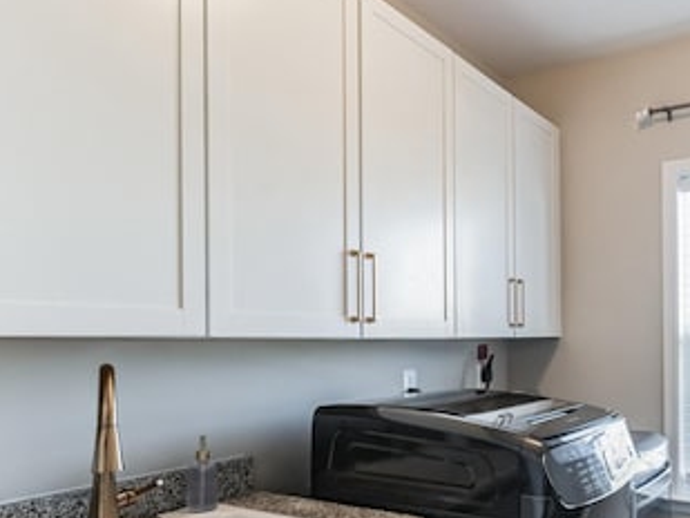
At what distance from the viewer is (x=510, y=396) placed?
2.13 metres

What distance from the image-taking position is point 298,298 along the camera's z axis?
5.46 ft

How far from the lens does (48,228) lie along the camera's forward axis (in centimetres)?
124

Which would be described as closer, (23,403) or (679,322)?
(23,403)

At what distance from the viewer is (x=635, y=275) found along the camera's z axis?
275 centimetres

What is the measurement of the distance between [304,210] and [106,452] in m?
0.71

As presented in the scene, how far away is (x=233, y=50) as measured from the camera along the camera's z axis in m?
1.57

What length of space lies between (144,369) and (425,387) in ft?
4.10

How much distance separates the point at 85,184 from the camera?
1294 mm

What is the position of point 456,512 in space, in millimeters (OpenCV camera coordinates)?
(271, 617, 1470)

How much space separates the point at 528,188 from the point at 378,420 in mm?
1509

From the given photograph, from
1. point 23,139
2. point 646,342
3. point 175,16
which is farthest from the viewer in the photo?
point 646,342

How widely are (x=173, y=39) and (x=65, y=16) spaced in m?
0.21

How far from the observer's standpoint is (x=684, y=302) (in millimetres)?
2601

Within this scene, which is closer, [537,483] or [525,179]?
[537,483]

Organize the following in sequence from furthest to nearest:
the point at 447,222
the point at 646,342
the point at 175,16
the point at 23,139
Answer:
1. the point at 646,342
2. the point at 447,222
3. the point at 175,16
4. the point at 23,139

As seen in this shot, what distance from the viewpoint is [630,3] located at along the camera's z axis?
8.14 feet

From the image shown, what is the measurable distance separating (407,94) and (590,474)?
129 centimetres

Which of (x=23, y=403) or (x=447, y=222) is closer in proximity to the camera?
(x=23, y=403)

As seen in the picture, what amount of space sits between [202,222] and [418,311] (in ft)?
2.72

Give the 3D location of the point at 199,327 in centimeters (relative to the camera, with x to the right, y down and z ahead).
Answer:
(-29, 15, 145)

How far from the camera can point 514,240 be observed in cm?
262

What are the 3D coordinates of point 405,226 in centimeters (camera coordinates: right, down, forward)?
(20, -10, 203)
